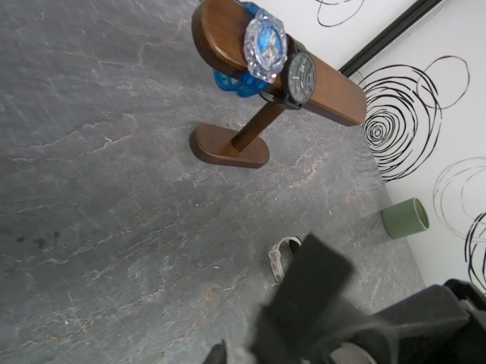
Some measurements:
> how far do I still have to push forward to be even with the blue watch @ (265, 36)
16 cm.
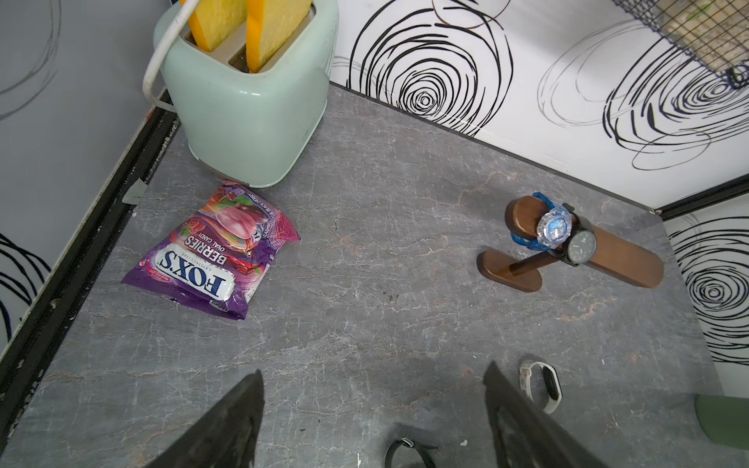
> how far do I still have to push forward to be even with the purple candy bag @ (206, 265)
18 cm.
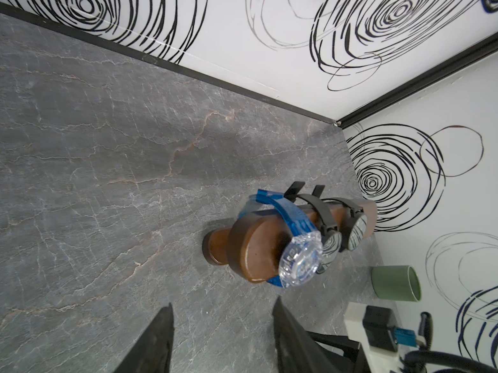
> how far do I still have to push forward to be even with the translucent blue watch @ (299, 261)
5 cm.
